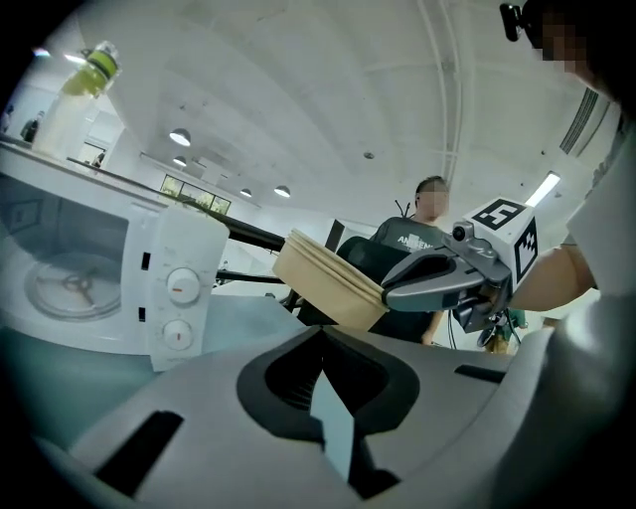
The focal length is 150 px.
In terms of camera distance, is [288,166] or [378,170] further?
[288,166]

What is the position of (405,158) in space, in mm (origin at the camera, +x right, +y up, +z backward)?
(1944, 2110, -2776)

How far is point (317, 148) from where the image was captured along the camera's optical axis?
3.418m

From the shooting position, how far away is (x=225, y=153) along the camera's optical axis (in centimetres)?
407.9

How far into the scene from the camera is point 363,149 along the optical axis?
301.8 centimetres

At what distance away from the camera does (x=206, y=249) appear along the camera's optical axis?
0.154 metres

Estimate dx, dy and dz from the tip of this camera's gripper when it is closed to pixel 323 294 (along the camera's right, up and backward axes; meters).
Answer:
(-0.003, 0.008, -0.049)

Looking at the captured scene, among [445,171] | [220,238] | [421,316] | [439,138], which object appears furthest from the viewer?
[445,171]

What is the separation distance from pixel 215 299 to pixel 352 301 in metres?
0.462

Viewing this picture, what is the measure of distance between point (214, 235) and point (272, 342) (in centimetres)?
14.7

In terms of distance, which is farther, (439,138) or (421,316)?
(439,138)

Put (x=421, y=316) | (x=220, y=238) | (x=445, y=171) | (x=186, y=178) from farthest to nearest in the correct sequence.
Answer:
(x=186, y=178) → (x=445, y=171) → (x=421, y=316) → (x=220, y=238)

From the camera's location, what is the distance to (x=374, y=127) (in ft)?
7.657

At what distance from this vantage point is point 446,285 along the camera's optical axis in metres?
0.115

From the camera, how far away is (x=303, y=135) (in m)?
3.048

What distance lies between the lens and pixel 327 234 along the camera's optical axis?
5.217 metres

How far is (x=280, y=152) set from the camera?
3823mm

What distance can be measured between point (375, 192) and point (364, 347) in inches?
184.06

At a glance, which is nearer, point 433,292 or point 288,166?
point 433,292

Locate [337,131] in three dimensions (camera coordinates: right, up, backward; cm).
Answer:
(39.1, 260.8, -271.9)

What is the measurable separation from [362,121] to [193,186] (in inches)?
248.78

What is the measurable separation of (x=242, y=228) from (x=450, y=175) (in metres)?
3.815

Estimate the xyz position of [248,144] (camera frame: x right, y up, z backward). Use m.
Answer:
(-2.056, 3.162, -3.610)

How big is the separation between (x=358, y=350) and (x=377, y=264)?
57.9 centimetres

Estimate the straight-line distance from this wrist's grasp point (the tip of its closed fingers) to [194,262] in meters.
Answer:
0.164

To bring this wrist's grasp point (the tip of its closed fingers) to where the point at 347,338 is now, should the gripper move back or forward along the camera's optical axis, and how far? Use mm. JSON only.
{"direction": "back", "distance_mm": 23}

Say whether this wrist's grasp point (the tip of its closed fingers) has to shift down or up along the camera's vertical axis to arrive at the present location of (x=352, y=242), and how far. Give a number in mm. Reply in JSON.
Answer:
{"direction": "up", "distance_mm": 99}
